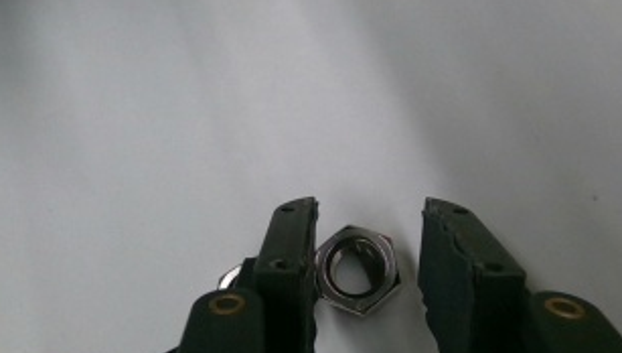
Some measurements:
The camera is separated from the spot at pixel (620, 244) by 0.116 m.
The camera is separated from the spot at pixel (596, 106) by 0.132 m.
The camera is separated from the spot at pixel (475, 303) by 0.070 m.
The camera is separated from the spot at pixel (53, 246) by 0.140 m.
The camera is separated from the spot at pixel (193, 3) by 0.170 m.
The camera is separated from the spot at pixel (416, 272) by 0.108 m.
